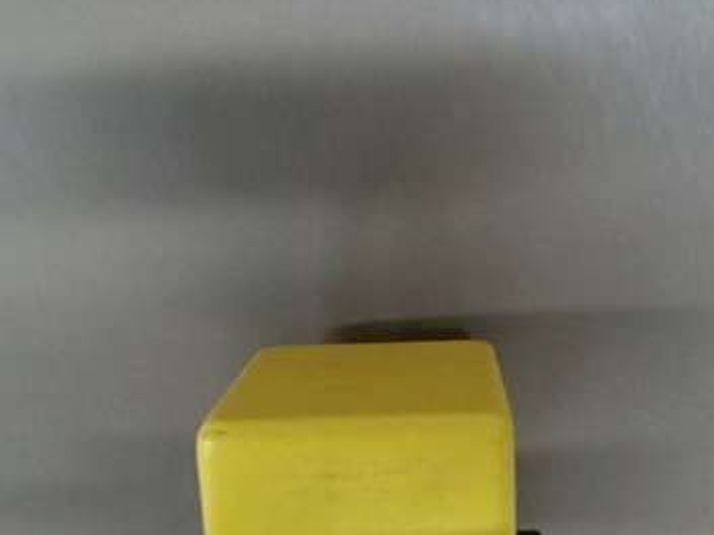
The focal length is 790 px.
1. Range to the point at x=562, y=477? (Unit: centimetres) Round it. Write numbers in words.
Eighteen centimetres.
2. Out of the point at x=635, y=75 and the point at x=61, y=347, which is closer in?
The point at x=635, y=75.
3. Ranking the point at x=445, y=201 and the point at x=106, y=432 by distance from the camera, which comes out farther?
The point at x=106, y=432.
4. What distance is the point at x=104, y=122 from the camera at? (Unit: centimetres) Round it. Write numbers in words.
Eighteen centimetres.
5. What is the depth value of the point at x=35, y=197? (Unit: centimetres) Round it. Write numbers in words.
Eighteen centimetres.
